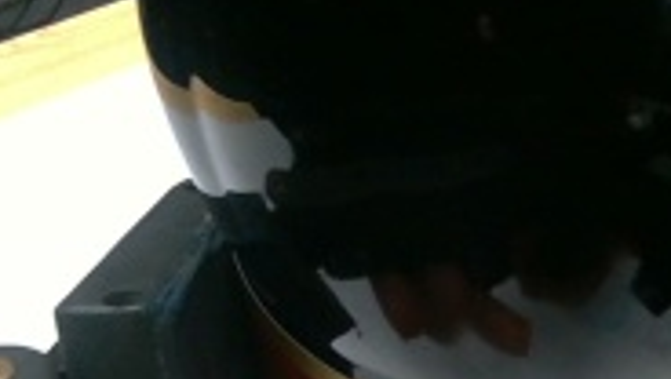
What's nearer the camera in this picture, the bottle at (563, 162) or the spot at (5, 307)?

The bottle at (563, 162).

What's nearer the camera in this picture, the spot at (209, 315) or the spot at (402, 253)?

The spot at (402, 253).

What's nearer the camera in this picture, the spot at (621, 1) or the spot at (399, 366)?

The spot at (621, 1).

